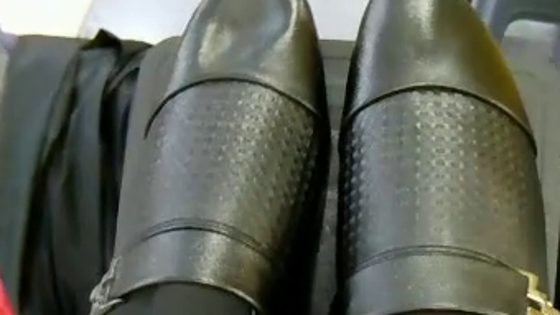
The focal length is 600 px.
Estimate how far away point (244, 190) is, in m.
0.213
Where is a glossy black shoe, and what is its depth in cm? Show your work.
Pixel: (438, 183)
Edge pixels: (337, 288), (527, 293)
Size in the image = √((527 - 337)² + (293 - 288)²) = 190 px
Actual size ≈ 6.4 cm
Distance = focal length × actual size / size in the image = 600 × 6.4 / 190 = 20.2 cm
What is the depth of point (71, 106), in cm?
61.3
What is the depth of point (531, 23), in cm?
112.0
